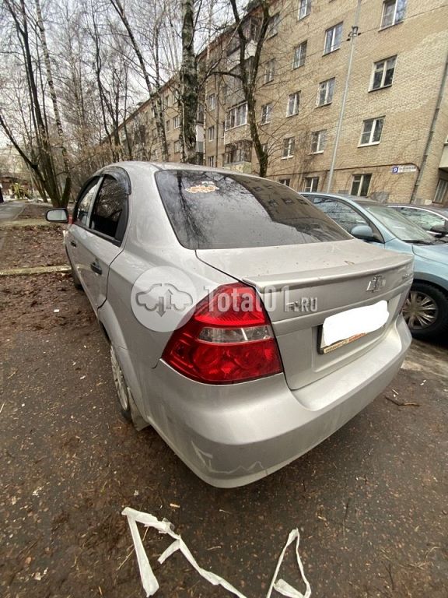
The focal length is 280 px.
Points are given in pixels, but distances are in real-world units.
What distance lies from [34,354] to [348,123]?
18.9m

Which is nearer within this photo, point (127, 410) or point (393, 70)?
point (127, 410)

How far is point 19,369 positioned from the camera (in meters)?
2.40

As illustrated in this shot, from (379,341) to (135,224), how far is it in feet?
5.25

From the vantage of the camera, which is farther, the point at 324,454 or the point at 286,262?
the point at 324,454

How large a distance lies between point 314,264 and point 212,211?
0.67 meters

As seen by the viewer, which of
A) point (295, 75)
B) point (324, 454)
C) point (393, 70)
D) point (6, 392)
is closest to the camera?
point (324, 454)

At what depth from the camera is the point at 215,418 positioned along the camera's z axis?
102 cm

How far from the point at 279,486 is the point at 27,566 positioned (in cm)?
119

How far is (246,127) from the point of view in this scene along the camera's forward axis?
20719mm

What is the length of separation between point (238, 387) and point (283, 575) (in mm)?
877

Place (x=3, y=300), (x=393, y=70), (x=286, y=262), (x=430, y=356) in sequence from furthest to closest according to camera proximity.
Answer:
(x=393, y=70), (x=3, y=300), (x=430, y=356), (x=286, y=262)

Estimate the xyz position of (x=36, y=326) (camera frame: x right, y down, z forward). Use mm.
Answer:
(-2110, 311, 3109)

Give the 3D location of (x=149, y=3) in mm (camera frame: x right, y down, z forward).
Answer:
(-2718, -10800, 10086)

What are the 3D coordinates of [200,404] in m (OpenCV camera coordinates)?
(-0.09, 0.40, 1.04)

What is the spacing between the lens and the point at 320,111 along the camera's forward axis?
16.9m

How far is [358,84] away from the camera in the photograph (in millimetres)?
15070

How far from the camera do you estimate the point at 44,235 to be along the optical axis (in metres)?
8.76

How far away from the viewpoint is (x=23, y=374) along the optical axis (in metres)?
2.33

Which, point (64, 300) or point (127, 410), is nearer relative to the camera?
point (127, 410)

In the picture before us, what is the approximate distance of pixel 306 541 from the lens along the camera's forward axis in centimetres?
129

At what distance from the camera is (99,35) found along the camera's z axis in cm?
1383

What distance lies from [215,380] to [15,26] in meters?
19.0
